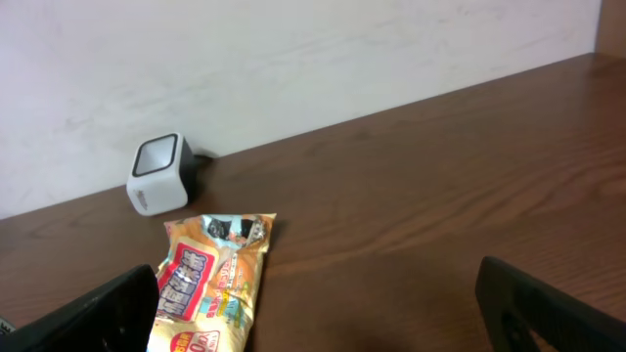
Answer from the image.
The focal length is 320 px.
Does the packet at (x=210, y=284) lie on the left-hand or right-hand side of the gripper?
Confirmed: left.
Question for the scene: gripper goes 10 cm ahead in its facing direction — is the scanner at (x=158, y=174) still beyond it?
Yes.
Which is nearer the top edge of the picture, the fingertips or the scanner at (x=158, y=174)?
The scanner at (x=158, y=174) is closer to the top edge than the fingertips.
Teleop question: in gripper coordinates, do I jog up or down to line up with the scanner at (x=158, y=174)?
Shift down.
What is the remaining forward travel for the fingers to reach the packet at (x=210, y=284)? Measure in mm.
Looks like 155 mm.
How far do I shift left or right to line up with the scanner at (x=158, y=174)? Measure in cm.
It comes to 23 cm left.
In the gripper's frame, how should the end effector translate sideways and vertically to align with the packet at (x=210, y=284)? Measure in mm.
The gripper should go 94 mm left and 145 mm down.
